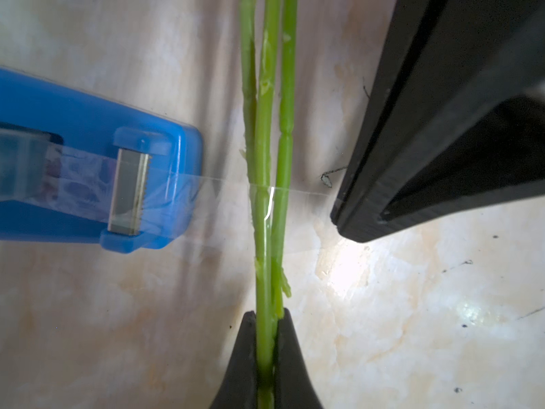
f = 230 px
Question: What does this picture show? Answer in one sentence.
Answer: A strip of clear tape stretches from a blue dispenser across some green stems toward a black jaw, above a pale, marble-like surface.

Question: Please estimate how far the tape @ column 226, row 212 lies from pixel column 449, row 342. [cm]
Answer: 14.8 cm

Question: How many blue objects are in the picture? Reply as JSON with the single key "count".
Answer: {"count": 1}

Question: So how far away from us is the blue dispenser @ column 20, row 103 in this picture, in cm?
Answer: 6.8 cm

